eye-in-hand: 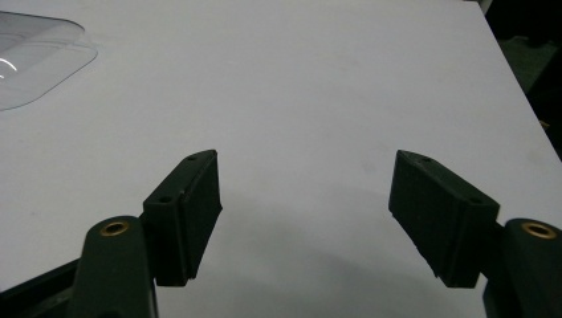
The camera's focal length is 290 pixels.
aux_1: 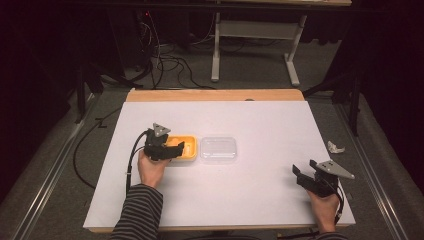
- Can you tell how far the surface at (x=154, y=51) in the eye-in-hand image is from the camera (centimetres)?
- 24.6 centimeters
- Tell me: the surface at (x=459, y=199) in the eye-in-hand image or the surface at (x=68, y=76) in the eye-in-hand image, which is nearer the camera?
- the surface at (x=459, y=199) in the eye-in-hand image
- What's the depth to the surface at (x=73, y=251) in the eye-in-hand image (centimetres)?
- 12.6 centimeters
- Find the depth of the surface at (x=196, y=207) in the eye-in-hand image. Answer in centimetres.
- 7.7 centimeters
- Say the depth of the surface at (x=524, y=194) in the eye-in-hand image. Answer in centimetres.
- 14.5 centimeters
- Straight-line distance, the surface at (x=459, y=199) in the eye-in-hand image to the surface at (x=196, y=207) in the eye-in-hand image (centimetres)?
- 6.5 centimeters
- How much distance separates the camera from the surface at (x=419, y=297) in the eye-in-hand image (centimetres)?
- 11.3 centimeters
